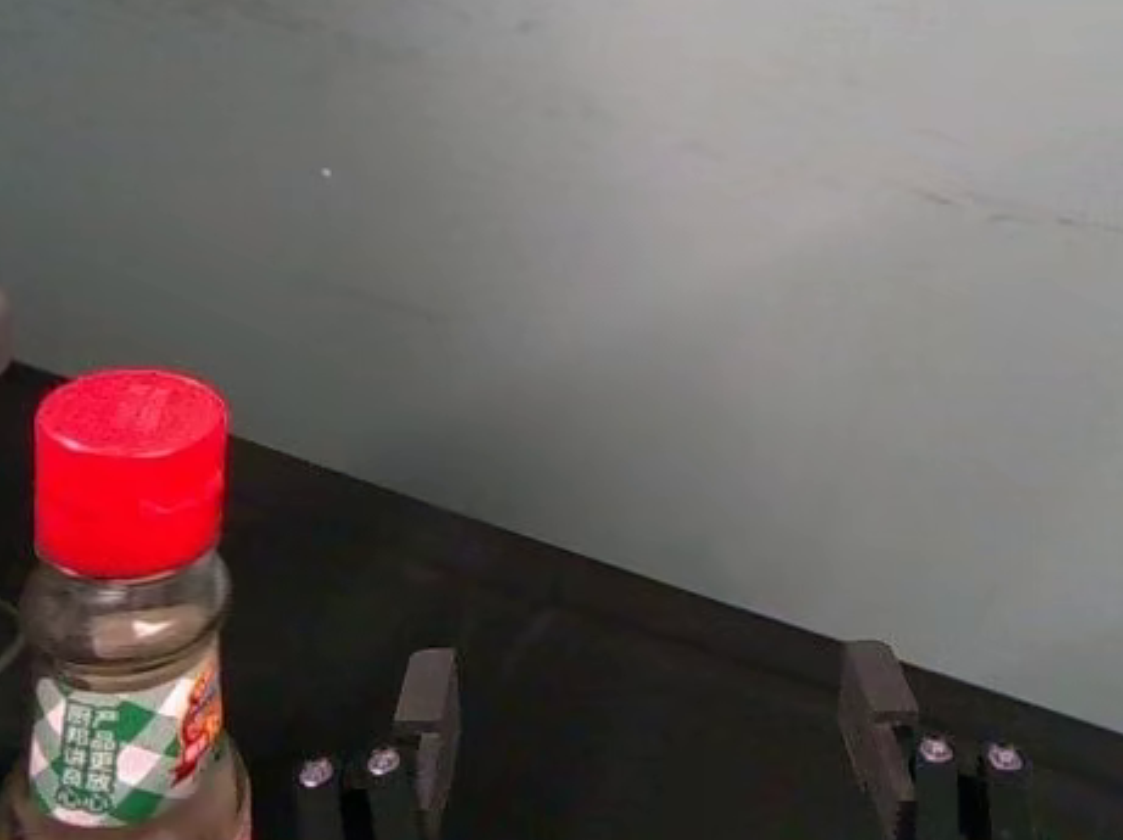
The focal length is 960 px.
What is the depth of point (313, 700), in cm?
31.3
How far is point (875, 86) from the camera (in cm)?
61.1
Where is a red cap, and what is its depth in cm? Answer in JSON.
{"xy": [132, 441], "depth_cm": 15.0}
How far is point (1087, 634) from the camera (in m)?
0.71
